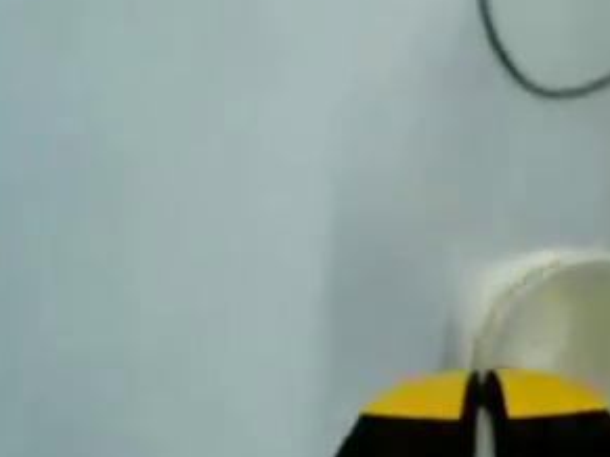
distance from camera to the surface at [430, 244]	0.231 meters
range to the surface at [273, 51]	0.250 meters
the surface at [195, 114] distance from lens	0.258 meters
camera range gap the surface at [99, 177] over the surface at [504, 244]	0.047 meters
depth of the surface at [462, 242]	0.228 meters
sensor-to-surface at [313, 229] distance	0.243 meters
